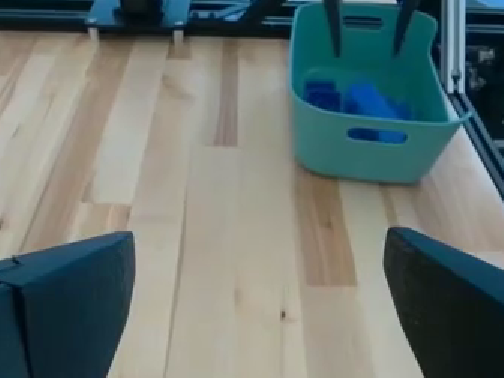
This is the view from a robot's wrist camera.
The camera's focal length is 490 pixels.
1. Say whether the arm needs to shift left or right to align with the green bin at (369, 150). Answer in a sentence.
To bring the tool in line with the green bin at (369, 150), nudge it right.
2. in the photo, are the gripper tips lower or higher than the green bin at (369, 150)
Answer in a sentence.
In the photo, the gripper tips appear lower than the green bin at (369, 150).
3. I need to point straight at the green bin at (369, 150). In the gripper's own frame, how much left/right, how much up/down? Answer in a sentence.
The alignment correction needed for the green bin at (369, 150) in the gripper's frame is 4.5 inches to the right and 2.7 inches down.
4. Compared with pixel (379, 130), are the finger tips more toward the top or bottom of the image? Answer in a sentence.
The finger tips are nearer the bottom of the image than pixel (379, 130).
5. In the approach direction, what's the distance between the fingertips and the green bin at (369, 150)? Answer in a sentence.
For the fingertips to be even with the green bin at (369, 150), the arm must advance 11.2 inches.
